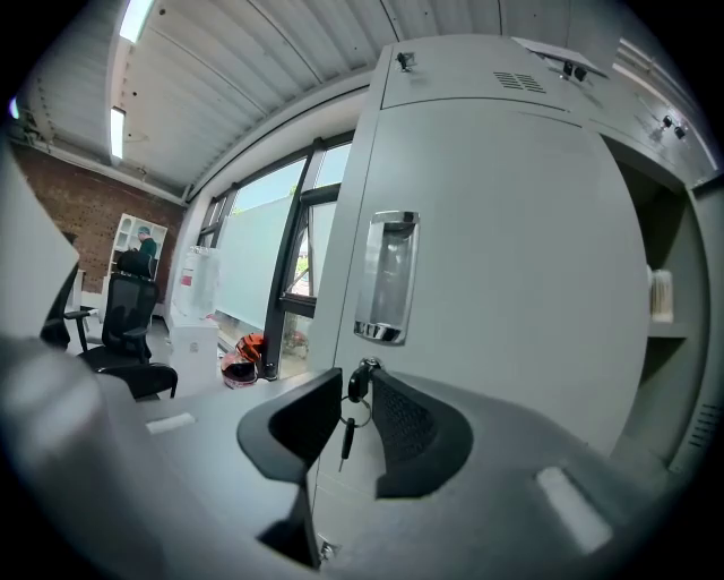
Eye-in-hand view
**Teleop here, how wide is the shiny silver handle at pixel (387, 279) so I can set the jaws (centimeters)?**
Maybe 4.0 centimeters.

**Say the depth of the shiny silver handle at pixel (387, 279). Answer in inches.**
The camera is 5.1 inches from the shiny silver handle at pixel (387, 279).

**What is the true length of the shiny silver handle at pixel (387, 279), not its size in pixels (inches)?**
Around 4.1 inches long.

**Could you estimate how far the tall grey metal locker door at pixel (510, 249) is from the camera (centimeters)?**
Around 9.4 centimeters.

